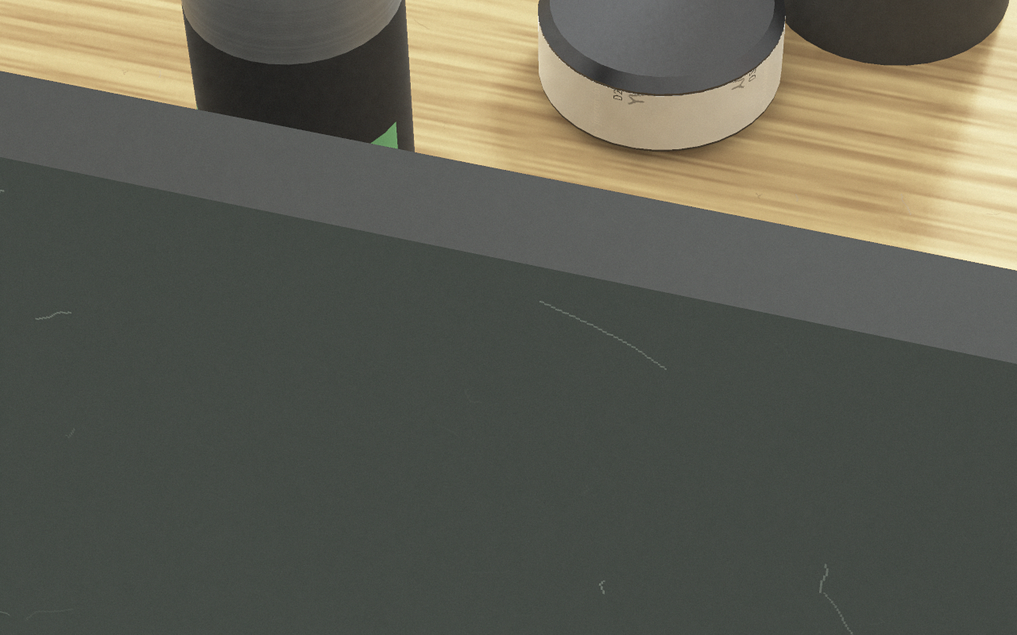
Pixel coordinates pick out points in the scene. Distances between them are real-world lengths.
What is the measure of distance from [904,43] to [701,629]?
0.464 m

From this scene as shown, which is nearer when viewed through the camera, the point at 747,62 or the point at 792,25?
the point at 747,62

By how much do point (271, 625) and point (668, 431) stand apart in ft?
0.395

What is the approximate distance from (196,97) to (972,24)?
29.0 cm

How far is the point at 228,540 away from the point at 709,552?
101mm

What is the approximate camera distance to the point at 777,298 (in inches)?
16.81

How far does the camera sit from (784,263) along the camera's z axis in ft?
1.418

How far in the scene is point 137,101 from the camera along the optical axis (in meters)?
0.460

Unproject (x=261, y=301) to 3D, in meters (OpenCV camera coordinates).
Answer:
(-0.043, -0.003, 0.460)

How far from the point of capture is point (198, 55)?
0.772 meters

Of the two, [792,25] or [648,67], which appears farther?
[792,25]

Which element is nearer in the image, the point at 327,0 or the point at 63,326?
the point at 63,326

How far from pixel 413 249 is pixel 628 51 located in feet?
1.495

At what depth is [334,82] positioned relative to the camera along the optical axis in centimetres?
76.3

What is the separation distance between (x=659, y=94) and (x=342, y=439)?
0.412 m

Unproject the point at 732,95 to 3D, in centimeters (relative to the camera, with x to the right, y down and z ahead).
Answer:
(7.5, -7.5, 88.5)

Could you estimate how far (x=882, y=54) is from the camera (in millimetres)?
925

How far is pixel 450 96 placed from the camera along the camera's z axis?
92.2 centimetres

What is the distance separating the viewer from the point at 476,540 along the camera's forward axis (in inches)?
19.47

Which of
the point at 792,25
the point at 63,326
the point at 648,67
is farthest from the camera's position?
the point at 792,25

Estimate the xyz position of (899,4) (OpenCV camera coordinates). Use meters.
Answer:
(0.135, -0.108, 0.907)

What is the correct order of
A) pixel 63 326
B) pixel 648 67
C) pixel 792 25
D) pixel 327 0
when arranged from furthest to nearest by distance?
pixel 792 25 > pixel 648 67 > pixel 327 0 > pixel 63 326

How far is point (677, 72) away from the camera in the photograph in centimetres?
87.7
